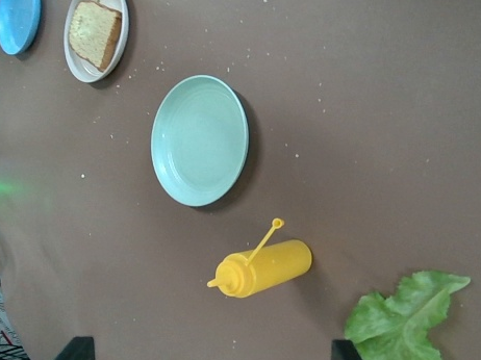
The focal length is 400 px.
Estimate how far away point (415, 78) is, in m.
0.446
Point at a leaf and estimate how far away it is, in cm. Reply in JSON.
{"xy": [387, 329], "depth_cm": 45.7}
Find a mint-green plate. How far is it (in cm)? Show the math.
Pixel: (200, 142)
Edge pixels: (199, 75), (199, 205)
Apparent span = 205 - 75 = 130 px
Actual span ~ 19.7 cm
Distance from the camera = focal length * actual span / apparent span = 400 * 19.7 / 130 = 60.6 cm
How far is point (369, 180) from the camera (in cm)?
48.1
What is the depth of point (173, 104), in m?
0.652
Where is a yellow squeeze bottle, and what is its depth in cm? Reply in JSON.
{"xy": [246, 273], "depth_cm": 41.7}
